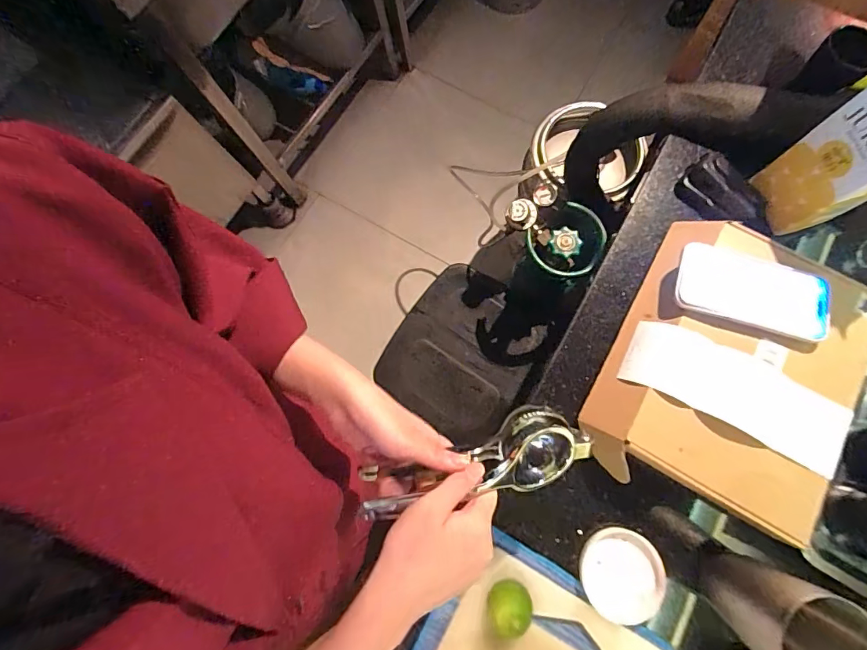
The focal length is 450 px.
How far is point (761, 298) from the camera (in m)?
0.508
